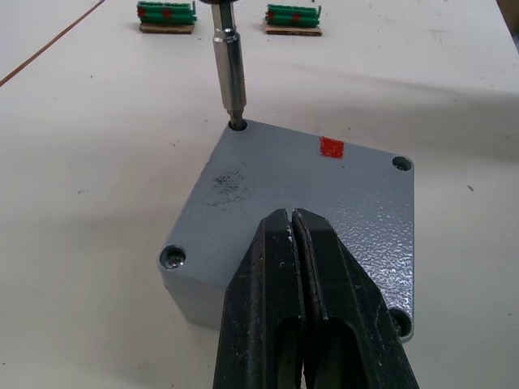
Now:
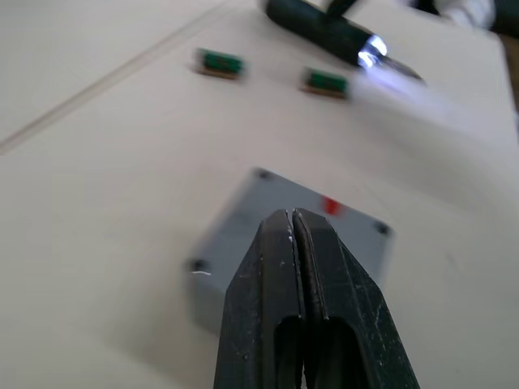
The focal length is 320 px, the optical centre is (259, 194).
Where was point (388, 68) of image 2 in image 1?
out of view
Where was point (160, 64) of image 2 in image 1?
[94, 30]
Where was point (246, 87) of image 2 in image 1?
[200, 38]
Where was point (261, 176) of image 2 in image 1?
[240, 129]
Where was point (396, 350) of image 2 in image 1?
on the gripper
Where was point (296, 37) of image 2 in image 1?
out of view
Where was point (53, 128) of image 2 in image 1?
out of view
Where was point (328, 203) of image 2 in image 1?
[330, 145]
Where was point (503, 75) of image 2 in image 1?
out of view
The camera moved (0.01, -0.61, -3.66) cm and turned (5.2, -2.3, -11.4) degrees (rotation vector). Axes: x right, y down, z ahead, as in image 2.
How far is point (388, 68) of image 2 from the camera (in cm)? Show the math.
In image 1: out of view, so can't triangulate
Depth ≈ 39.4 cm
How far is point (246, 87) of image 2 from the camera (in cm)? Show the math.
In image 1: (200, 38)
Lens distortion: small
With the camera's turn undone = (200, 38) rotated by (-5.2, 2.3, 11.4) degrees = (243, 66)
Parallax in y = 66 − 87 = -21 px
Pixels from centre = 66 − 194 = -128 px
Depth = (focal length × move down − pixels from centre × move ahead) ÷ parallax = (320 × (-0.61) − (-128) × (-3.66)) ÷ (-21) = (-195.2 − 468.48) ÷ (-21) = -663.68 ÷ (-21) = 31.6 cm
